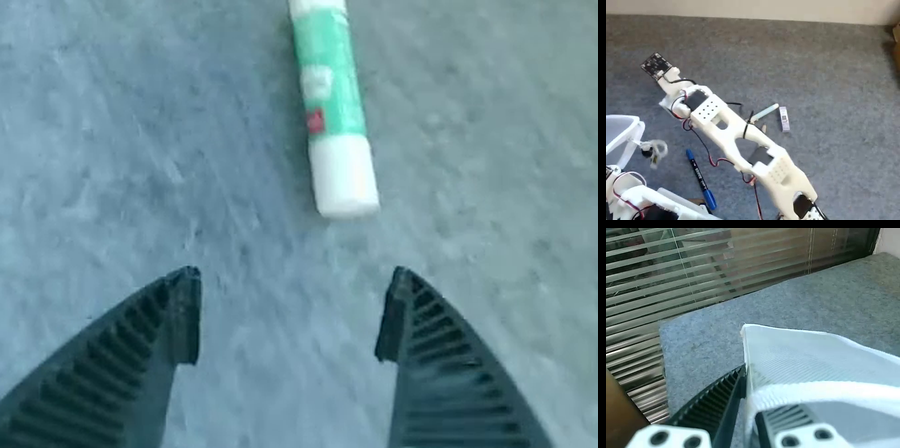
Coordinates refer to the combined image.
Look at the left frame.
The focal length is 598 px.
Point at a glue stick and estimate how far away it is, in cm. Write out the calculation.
Position in the image: (334, 97)
Edges: (303, 101), (360, 92)
Span in pixels = √((360 − 303)² + (101 − 92)²) = 58 px
Actual span ≈ 1.9 cm
Depth = focal length × actual span / span in pixels = 598 × 1.9 / 58 = 19.6 cm
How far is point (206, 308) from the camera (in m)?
0.195
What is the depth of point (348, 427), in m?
0.185
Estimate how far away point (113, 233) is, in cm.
20.2
